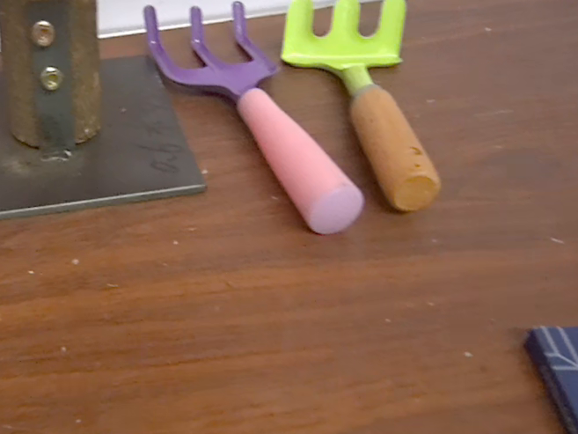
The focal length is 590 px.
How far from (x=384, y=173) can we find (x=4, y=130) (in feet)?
0.672

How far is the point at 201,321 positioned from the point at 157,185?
83 millimetres

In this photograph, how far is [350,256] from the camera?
28.9cm

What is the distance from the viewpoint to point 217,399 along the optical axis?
222 mm

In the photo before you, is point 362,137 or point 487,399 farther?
point 362,137

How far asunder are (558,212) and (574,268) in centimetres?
3.6

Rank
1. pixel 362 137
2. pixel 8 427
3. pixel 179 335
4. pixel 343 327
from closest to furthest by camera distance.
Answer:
1. pixel 8 427
2. pixel 179 335
3. pixel 343 327
4. pixel 362 137

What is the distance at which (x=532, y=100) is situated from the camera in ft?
1.346

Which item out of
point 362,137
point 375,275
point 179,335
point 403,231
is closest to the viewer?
point 179,335

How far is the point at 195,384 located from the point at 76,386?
4.5cm

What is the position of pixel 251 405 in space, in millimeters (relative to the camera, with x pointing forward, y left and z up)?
(224, 15, -65)

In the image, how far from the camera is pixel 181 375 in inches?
8.91

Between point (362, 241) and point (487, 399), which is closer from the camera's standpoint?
point (487, 399)

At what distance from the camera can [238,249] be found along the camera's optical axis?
0.917 ft

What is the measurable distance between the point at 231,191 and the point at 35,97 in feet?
0.365

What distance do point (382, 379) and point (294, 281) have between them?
52mm

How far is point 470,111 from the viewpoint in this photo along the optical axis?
0.393 metres

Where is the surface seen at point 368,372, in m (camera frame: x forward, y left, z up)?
(0.245, -0.026, -0.055)

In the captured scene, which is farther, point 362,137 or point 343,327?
point 362,137

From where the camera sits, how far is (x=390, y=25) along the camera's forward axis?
0.421 m

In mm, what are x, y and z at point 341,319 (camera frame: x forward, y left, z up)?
(262, -18, -39)

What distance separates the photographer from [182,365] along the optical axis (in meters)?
0.229

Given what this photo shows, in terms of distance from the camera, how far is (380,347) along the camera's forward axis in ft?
0.835
